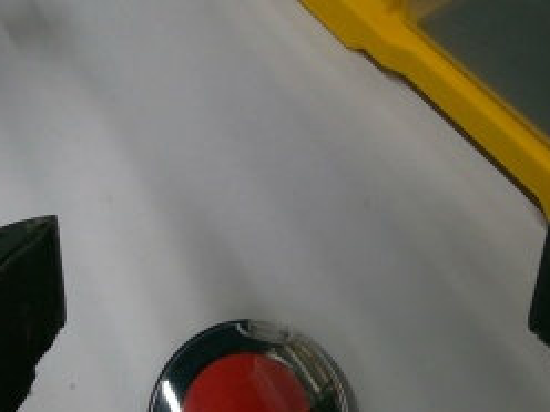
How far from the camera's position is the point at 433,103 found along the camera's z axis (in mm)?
220

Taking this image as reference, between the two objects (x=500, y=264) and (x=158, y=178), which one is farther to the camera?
(x=158, y=178)

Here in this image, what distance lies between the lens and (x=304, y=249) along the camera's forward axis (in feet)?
0.608

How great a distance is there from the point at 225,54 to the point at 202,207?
8.7 centimetres

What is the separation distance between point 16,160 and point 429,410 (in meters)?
0.193

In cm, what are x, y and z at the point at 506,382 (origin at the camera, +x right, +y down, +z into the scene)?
(7.5, 5.7, 16.2)

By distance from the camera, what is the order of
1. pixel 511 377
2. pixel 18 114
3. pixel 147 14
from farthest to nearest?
pixel 147 14, pixel 18 114, pixel 511 377

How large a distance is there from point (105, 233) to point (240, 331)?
70 mm

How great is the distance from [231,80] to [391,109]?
0.075m

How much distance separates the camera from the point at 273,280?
0.589 feet

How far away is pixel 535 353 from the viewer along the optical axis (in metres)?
0.167

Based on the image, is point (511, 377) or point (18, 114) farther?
point (18, 114)

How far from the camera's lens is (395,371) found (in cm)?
16.4

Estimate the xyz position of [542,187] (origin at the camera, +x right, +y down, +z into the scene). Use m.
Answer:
(0.097, -0.007, 0.180)

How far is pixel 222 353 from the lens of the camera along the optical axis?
0.522 feet

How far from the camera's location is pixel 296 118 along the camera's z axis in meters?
0.217

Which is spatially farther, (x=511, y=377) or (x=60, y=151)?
(x=60, y=151)

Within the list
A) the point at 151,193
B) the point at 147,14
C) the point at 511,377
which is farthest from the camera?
the point at 147,14

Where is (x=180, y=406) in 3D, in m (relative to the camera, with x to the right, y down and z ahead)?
(-0.030, 0.063, 0.152)

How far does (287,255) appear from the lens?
184 millimetres

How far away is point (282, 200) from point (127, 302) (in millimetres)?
72

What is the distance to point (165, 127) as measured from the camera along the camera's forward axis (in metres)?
0.216

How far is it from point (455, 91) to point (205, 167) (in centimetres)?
10.7
